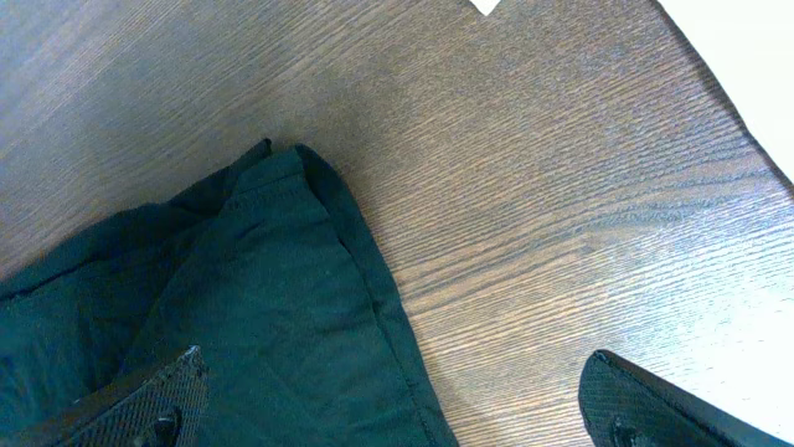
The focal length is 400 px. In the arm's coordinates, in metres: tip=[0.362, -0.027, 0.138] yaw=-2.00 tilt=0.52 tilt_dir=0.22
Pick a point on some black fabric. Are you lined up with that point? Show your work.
Black fabric: at (238, 271)
Spot straight below the gripper: (479, 277)
Error right in the image ≈ -0.167 m
Error up in the image ≈ -0.004 m
Image right, in the arm's axes = (cos(yaw), sin(yaw)) = (cos(-2.00), sin(-2.00)) = (-0.416, -0.909)
Image up, in the arm's axes = (-sin(yaw), cos(yaw)) = (0.909, -0.416)
Move = error right × image right + error up × image up = -0.167 × (-0.416, -0.909) + (-0.004) × (0.909, -0.416) = (0.066, 0.153) m
Target = tip + move = (0.362, -0.027) + (0.066, 0.153) = (0.428, 0.126) m
Distance to move = √(0.066² + 0.153²) = 0.167 m
Lined up (within 0.02 m)? 0.167 ≥ 0.02, so no
